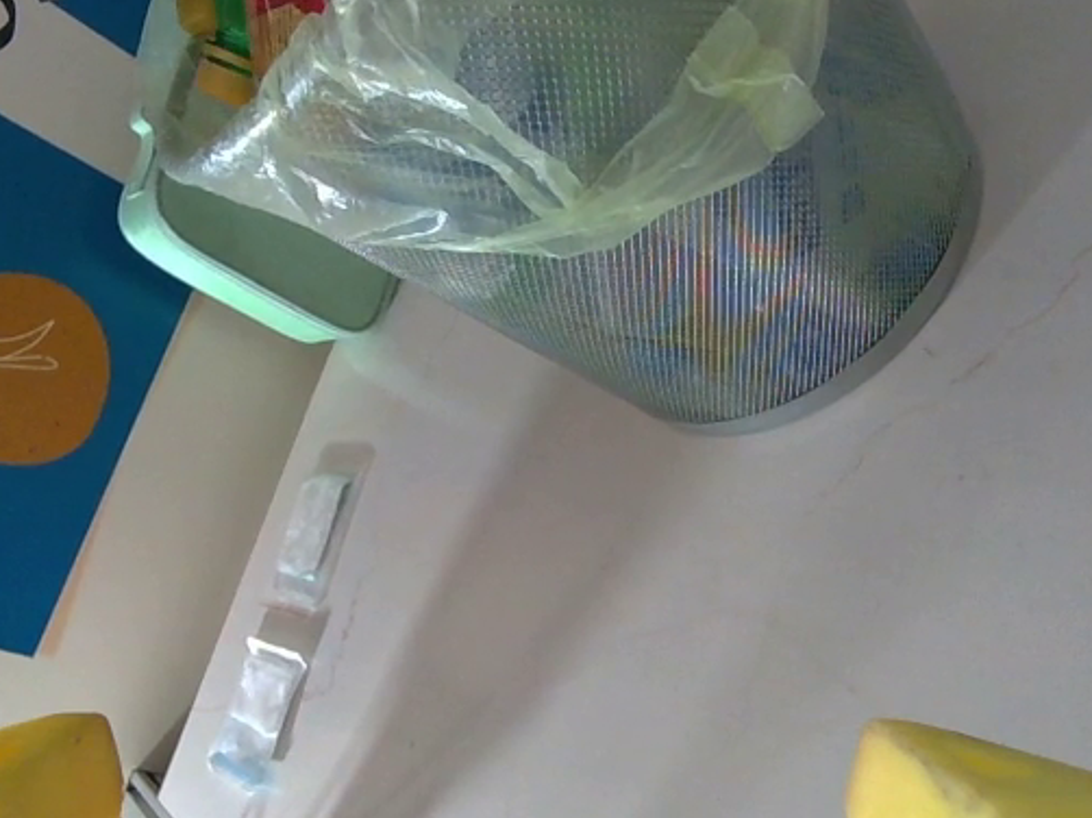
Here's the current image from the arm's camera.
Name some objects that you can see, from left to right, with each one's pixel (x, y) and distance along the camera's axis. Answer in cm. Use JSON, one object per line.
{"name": "small white packet", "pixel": [244, 745], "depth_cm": 65.8}
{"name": "green plastic tray", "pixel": [273, 270], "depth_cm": 69.3}
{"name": "small white packet", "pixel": [305, 560], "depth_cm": 69.5}

